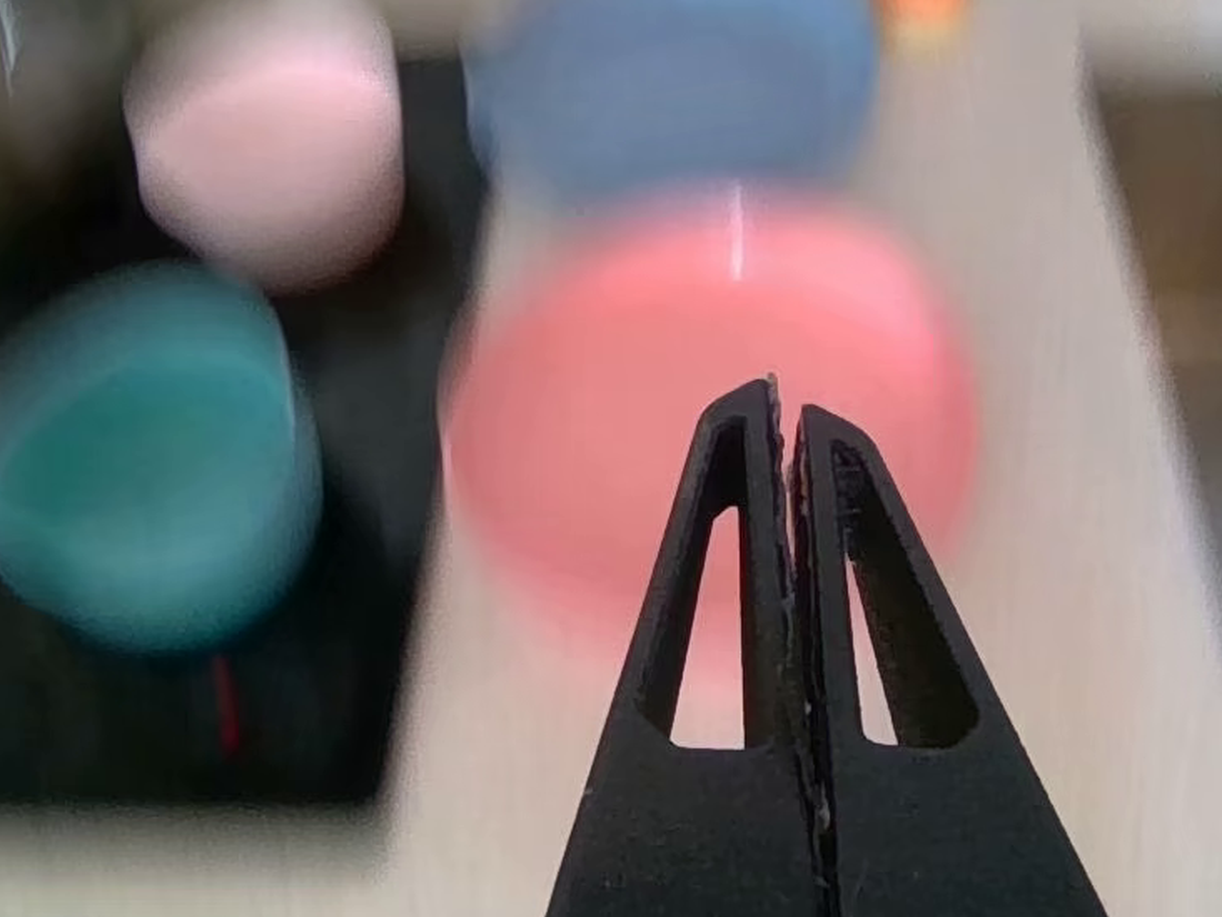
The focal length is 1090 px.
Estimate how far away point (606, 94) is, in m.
0.580
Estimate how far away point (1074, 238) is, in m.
0.499
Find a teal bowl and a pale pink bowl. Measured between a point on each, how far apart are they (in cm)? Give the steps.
Teal bowl: pixel (142, 435), depth ~ 44.7 cm
Pale pink bowl: pixel (737, 284), depth ~ 48.7 cm
Difference across the image ~ 25.8 cm
Depth difference = 48.7 - 44.7 = 4.0 cm
Straight-line distance = sqrt(difference across the image**2 + depth difference**2) = sqrt(25.8**2 + 4.0**2) = 26.1 cm
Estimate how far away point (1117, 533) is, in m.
0.412
